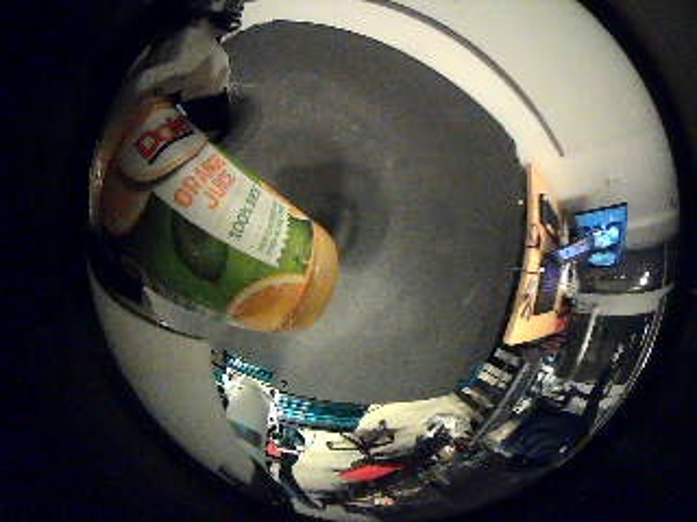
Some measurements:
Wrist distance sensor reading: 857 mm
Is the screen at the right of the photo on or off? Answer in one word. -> On
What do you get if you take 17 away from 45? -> Taking 17 away from 45 leaves 28.
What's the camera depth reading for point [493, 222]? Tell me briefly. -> About 0.332 metres.
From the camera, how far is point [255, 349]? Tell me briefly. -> Looks like 0.179 metres.
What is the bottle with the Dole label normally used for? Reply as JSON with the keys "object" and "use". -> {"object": "bottle", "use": "holding juice for drinking"}
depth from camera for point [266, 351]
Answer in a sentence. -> Its depth is about 0.183 metres.
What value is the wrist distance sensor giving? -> It reads 857 mm.
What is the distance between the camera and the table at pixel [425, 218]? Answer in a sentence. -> It's roughly 0.288 metres from the lens.
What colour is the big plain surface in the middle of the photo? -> The big plain surface is dark grey.
